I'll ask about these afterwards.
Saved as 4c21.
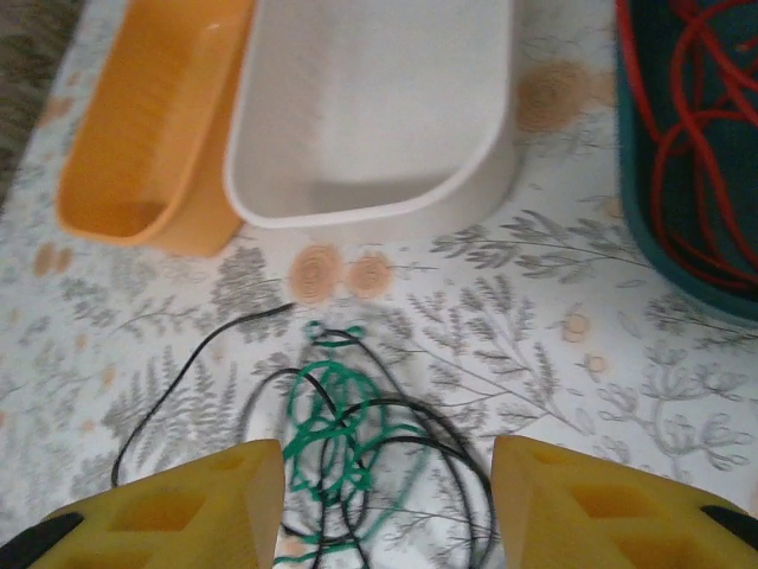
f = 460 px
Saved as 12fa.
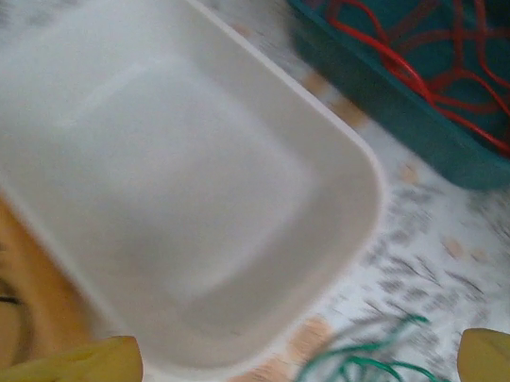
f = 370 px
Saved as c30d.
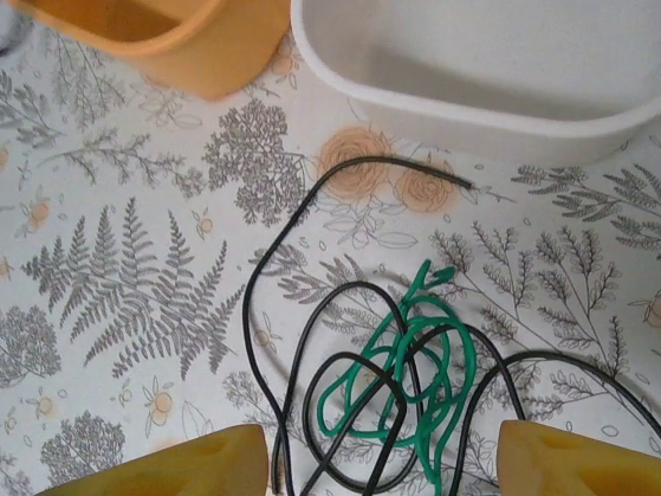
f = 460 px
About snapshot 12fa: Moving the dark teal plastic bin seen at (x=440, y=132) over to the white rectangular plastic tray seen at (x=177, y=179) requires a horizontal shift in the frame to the left.
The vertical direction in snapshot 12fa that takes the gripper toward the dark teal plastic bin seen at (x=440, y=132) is up.
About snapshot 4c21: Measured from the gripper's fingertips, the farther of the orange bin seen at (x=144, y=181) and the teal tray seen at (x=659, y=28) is the orange bin.
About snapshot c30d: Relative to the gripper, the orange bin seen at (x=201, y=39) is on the left.
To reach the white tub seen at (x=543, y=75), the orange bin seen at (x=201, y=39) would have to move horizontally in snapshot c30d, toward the right.
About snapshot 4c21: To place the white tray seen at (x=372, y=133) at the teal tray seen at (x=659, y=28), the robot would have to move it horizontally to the right in the image.
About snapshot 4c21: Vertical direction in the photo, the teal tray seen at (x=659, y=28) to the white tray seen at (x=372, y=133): down.
